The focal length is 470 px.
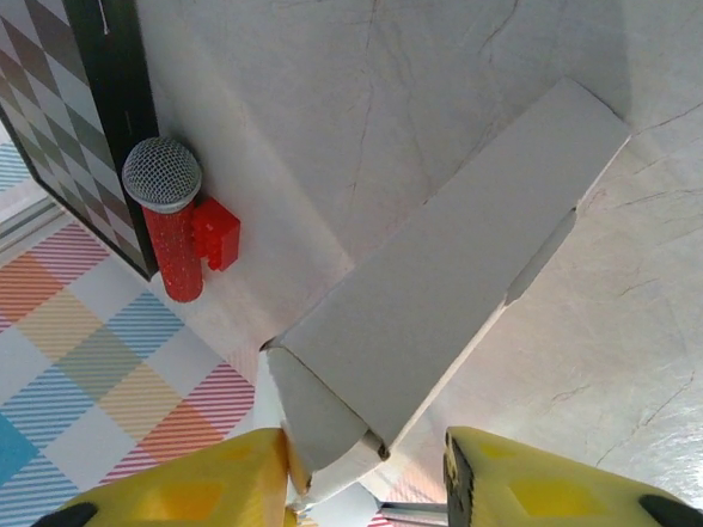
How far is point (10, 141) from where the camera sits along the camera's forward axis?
0.637 m

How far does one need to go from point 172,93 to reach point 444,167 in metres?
0.198

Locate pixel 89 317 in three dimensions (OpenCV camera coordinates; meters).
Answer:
(-0.414, 0.085, 0.741)

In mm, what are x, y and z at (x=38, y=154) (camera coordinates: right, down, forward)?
(-297, -103, 448)

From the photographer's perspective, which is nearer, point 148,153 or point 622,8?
point 622,8

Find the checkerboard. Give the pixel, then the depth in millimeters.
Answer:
[53,92], 322 millimeters

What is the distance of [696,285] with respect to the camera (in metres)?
0.167

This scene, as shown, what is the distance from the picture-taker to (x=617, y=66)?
139 millimetres

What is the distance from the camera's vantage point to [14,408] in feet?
2.170

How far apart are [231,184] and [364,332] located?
10.58 inches

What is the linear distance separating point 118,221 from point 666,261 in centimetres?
41.6

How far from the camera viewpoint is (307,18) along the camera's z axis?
7.85 inches

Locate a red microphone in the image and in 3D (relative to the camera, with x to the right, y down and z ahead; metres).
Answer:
(172,218), at (-0.133, -0.034, 0.353)

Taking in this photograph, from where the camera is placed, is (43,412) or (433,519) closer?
(433,519)

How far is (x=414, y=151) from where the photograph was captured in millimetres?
210

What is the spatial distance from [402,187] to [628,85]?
0.108m

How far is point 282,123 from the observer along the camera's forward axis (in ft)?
0.841

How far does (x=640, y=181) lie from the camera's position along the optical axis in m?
0.156

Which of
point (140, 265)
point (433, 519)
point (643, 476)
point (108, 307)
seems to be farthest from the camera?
point (108, 307)
